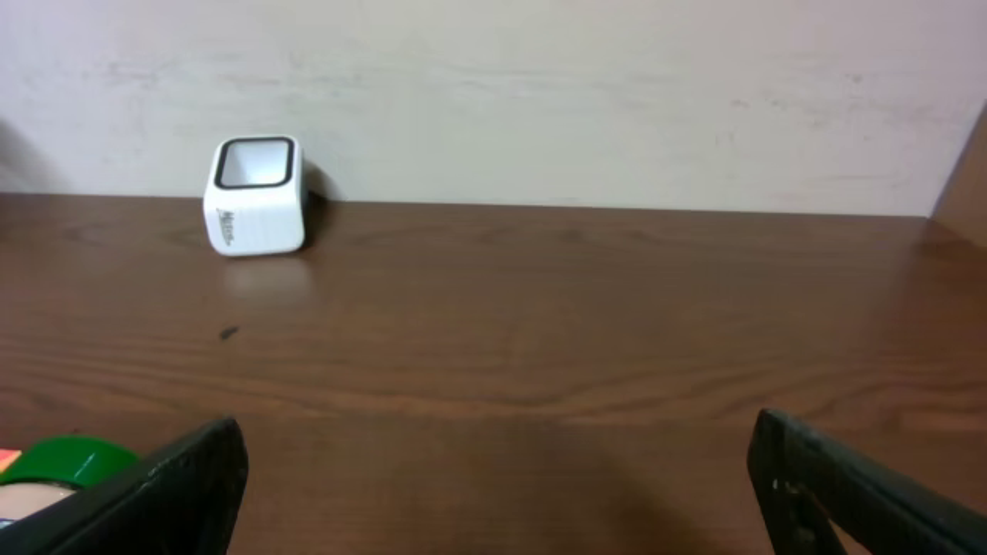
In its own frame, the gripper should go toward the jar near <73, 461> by 18 centimeters to the left and 9 centimeters down.
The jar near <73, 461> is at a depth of 21 centimeters.
